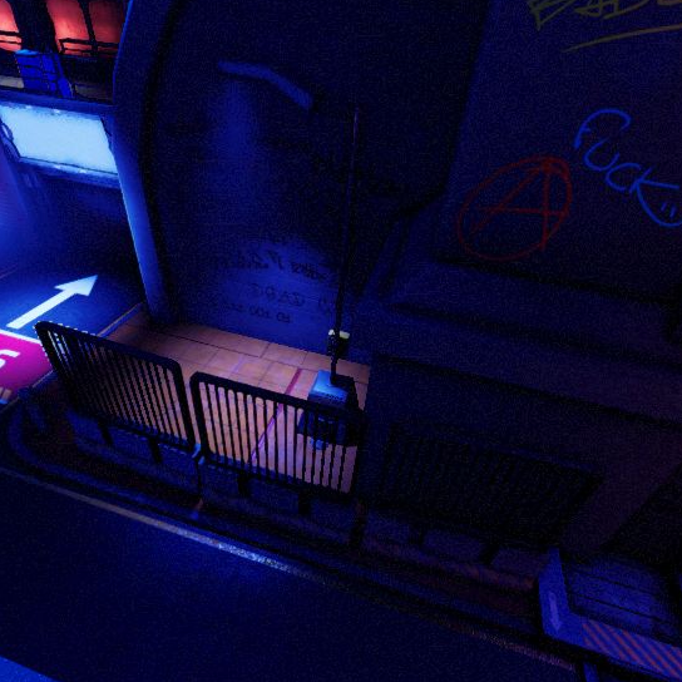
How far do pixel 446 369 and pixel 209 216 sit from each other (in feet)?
20.9

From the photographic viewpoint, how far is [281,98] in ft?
22.2

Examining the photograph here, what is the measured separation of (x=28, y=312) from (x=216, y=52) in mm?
8547

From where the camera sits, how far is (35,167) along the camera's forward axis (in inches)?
456

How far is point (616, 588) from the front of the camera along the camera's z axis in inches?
250

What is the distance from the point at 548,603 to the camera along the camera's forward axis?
5.88 metres

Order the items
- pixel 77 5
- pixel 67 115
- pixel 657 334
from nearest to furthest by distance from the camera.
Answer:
pixel 657 334 < pixel 67 115 < pixel 77 5

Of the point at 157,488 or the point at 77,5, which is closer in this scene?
the point at 157,488

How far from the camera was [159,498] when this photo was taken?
6.84m

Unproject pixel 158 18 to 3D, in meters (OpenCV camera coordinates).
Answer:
(-2.95, -5.24, 6.25)

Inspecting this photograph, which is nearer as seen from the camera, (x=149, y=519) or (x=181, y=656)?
(x=181, y=656)

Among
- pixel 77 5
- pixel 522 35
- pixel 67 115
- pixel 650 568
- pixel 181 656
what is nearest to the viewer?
pixel 522 35

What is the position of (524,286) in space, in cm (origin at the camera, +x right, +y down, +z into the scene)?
(207, -62, 449)

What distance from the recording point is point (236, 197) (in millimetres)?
8124

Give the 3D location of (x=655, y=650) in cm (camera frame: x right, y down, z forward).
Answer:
(418, 409, 555)

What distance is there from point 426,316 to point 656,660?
5.51m

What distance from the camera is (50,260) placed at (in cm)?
1289

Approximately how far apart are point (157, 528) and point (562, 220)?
7240mm

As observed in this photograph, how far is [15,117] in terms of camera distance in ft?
32.5

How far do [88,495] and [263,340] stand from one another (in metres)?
4.87

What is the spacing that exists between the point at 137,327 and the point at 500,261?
9.12 metres

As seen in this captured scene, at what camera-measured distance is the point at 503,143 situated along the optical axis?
12.4 feet
